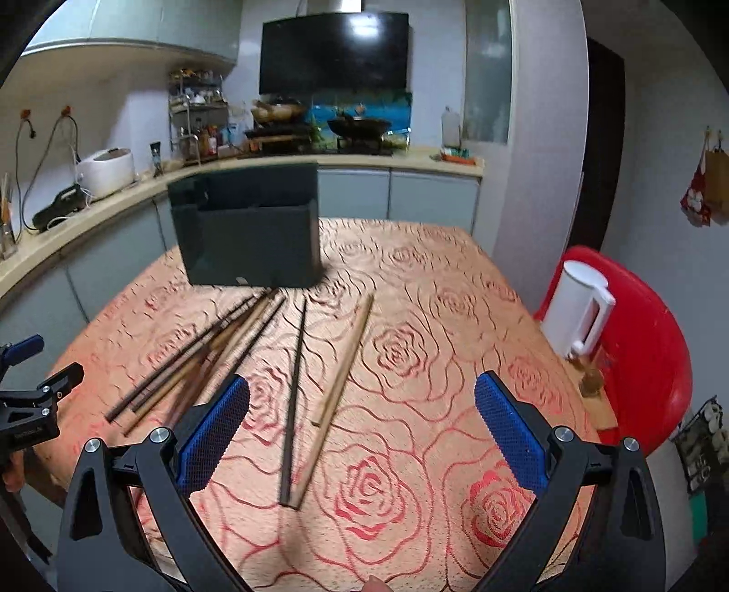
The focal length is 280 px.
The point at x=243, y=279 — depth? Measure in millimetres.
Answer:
Around 373 mm
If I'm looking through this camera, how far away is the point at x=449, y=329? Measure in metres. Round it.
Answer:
Around 0.31 m
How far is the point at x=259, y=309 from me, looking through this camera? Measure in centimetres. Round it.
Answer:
Around 33 cm
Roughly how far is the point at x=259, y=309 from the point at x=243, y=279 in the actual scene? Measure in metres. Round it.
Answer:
Around 0.07 m
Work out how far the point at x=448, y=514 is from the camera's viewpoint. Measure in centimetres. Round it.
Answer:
Around 14 cm
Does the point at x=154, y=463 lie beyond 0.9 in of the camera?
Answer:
Yes
